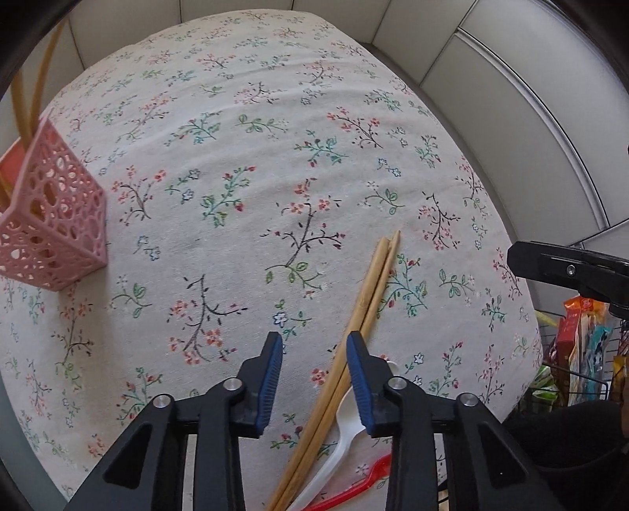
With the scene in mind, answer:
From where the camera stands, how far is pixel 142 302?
0.13 meters

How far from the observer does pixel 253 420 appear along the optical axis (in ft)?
0.21

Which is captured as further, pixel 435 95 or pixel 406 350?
pixel 435 95

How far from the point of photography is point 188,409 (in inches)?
2.61

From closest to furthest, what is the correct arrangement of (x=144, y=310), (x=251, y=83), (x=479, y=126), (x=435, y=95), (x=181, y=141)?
(x=144, y=310), (x=181, y=141), (x=251, y=83), (x=479, y=126), (x=435, y=95)

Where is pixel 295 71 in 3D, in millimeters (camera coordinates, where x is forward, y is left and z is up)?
(210, 24, 242)

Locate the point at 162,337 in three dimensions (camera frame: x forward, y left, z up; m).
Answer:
(0.129, 0.098, -0.039)

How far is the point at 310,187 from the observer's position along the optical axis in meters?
0.17

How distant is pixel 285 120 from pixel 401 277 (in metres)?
0.17

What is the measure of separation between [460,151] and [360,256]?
0.20 meters

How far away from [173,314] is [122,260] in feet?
0.19

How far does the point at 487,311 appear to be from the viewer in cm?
18.5

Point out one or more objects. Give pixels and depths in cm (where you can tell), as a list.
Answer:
- white spoon (338, 452): 13.3 cm
- pink basket (54, 224)
- tablecloth (244, 165): 16.6 cm

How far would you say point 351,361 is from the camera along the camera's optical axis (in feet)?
0.34

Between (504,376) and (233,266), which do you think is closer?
(233,266)

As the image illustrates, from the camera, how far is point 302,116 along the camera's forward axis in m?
0.19

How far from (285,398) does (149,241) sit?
0.458 ft

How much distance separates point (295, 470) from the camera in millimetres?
125
